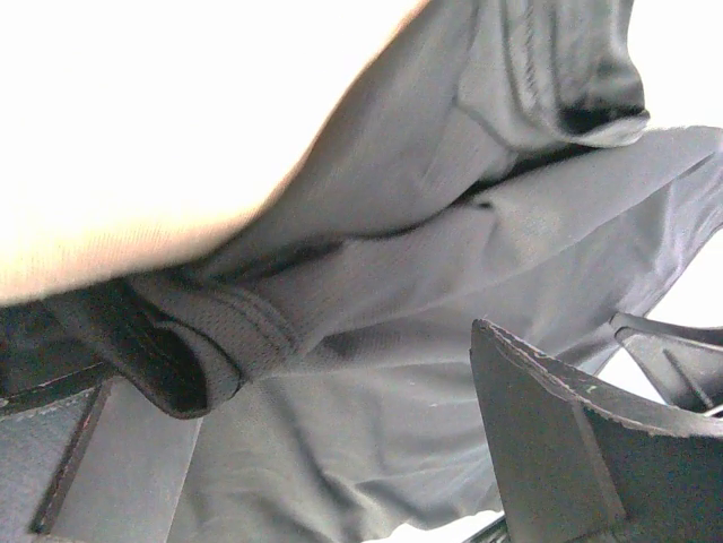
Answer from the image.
Let me know the depth of the surface at (697, 456).
Options: 3.4cm | 4.8cm
Answer: 4.8cm
Estimate depth: the surface at (520, 520).
Options: 1.1cm | 2.3cm | 10.2cm | 4.9cm
Answer: 10.2cm
Work out how far the surface at (263, 265) is from the camera's viewpoint.
Options: 12.2cm | 4.8cm | 19.3cm | 7.7cm
Answer: 12.2cm
From this vantage point, how far off is the surface at (528, 231)?
Options: 19.2cm | 5.2cm | 10.0cm | 36.8cm
Answer: 19.2cm
i need the depth for the surface at (462, 449)
Options: 16.2cm | 34.9cm | 75.1cm
Answer: 34.9cm
Which sits further from the lens, the surface at (435, 117) or the surface at (275, 414)?
Options: the surface at (275, 414) | the surface at (435, 117)
Answer: the surface at (275, 414)
distance from the surface at (462, 449) to the surface at (528, 231)?
Options: 22.3cm | 12.1cm
Answer: 22.3cm
